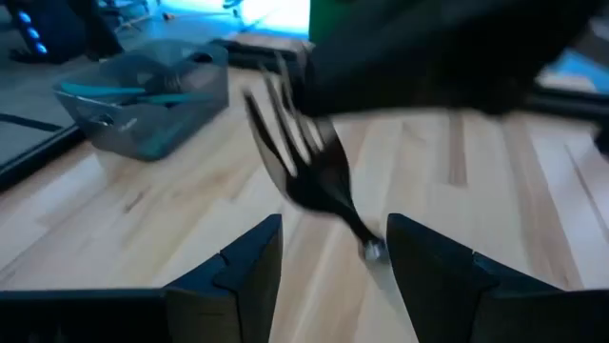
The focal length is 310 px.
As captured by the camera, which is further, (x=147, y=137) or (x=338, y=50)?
(x=147, y=137)

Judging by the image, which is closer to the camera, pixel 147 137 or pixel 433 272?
pixel 433 272

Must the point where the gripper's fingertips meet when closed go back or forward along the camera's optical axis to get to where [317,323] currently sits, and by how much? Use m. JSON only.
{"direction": "forward", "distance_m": 0.126}

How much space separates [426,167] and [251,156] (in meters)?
0.22

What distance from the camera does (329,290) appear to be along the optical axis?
0.26m

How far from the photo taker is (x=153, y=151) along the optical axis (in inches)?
14.58

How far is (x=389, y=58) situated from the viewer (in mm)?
74

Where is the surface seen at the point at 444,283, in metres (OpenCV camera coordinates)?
(0.031, 0.025, 0.070)

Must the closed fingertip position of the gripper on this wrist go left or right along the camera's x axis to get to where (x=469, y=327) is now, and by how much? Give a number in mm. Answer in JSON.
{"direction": "right", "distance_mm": 23}

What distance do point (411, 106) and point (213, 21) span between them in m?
3.82

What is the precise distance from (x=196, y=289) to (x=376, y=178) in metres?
0.32

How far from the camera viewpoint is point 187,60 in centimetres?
50.3

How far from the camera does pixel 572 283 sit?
10.28 inches

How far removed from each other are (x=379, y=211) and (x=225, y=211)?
161mm

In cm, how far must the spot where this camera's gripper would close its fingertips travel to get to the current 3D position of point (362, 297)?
16.7

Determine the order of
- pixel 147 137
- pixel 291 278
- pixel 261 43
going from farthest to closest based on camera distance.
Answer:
pixel 261 43 > pixel 147 137 > pixel 291 278

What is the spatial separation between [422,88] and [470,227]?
0.27 meters

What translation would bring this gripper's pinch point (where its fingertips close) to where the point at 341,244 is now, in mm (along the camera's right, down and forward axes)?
(21, 47, 181)

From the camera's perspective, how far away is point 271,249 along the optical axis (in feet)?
0.27

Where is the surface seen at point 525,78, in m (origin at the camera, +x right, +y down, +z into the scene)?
(0.068, -0.030, 0.095)

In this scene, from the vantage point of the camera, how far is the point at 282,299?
0.25m

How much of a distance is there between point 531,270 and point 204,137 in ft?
1.29

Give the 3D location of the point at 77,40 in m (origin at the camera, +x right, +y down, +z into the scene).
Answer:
(-1.997, -1.162, 2.649)

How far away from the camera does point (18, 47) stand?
263.9 cm

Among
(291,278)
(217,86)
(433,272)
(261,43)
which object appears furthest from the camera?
(261,43)

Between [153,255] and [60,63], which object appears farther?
[60,63]

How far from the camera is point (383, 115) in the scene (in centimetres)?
46.3
